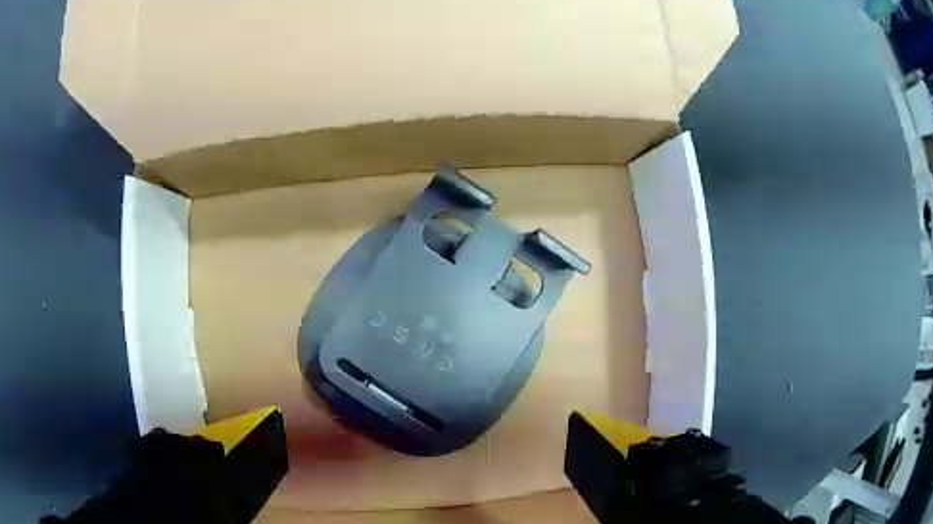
Is the breadth of the phone stand @ (429, 334) smaller than 6 centimeters?
No
How far is the phone stand @ (429, 334) from where the picture was taken? Round it.
13 centimeters
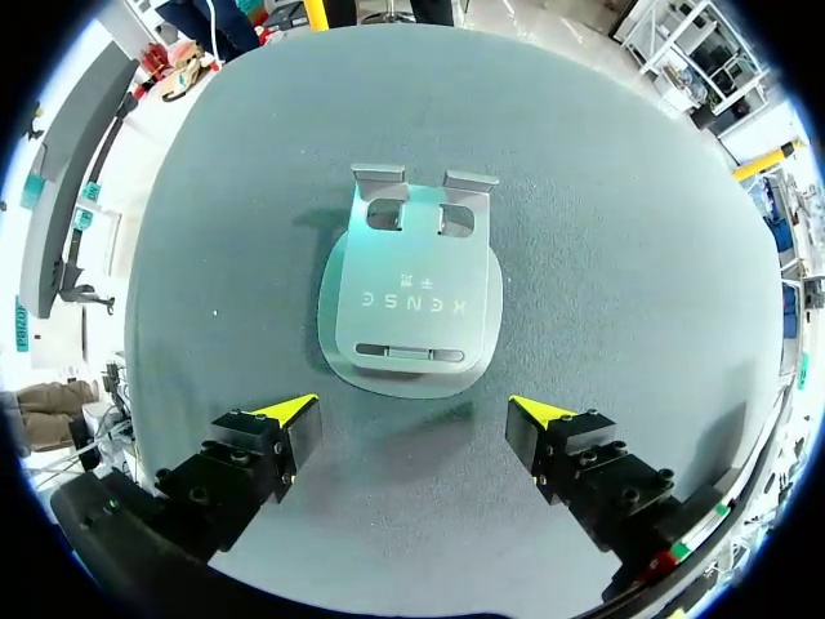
Is the breadth of the metal phone stand @ (410, 304) smaller than 4 centimeters?
No
How far is the dark table @ (619, 258) from where the picture was taken? Round it.
13 centimeters
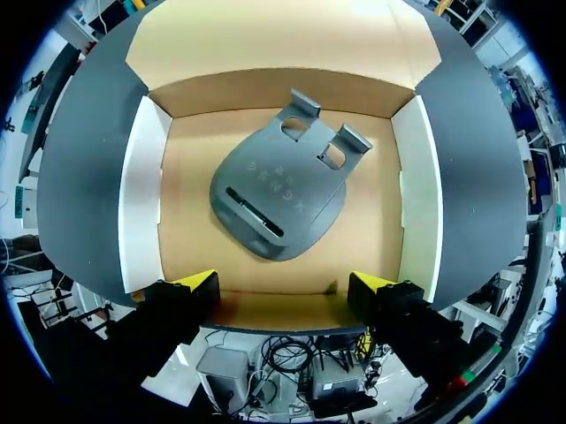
Is the breadth of the dark grey metal phone stand @ (279, 199) smaller than 13 centimeters?
Yes
How far is the dark grey metal phone stand @ (279, 199) from where the picture was taken? Round it.
10 centimeters
